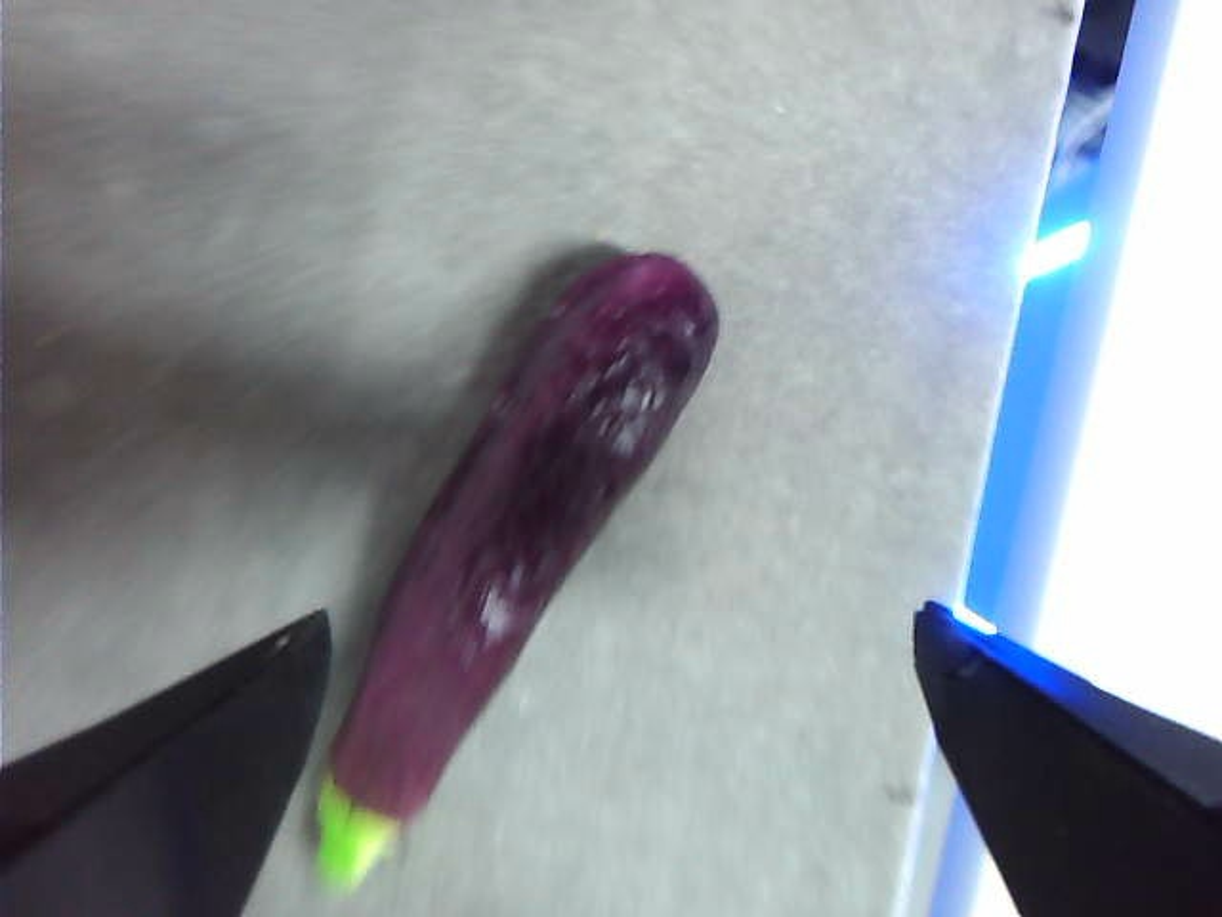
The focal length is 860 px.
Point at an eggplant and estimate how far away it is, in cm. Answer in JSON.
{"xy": [583, 411], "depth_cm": 19.4}
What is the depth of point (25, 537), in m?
0.217
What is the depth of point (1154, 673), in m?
0.254
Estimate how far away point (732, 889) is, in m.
0.239
